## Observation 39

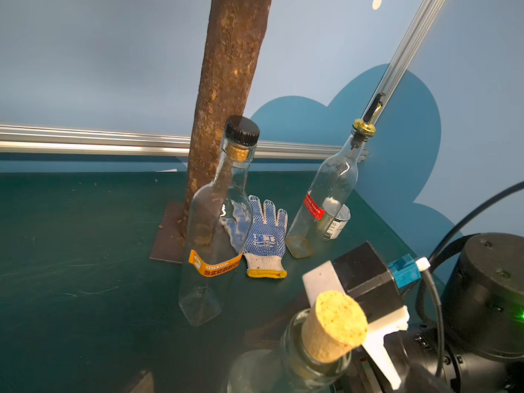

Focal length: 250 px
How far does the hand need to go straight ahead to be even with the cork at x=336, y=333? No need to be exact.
0.02 metres

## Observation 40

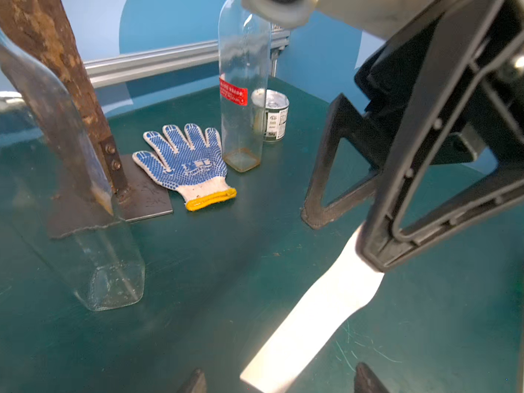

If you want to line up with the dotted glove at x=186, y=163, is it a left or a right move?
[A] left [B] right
[A] left

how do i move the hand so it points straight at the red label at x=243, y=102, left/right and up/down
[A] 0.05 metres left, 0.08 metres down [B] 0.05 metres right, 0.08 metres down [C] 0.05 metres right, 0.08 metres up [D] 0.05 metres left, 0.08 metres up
[D] 0.05 metres left, 0.08 metres up

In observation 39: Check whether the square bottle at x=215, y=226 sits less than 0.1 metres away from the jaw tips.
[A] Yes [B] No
[B] No

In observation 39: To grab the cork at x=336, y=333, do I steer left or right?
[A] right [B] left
[A] right

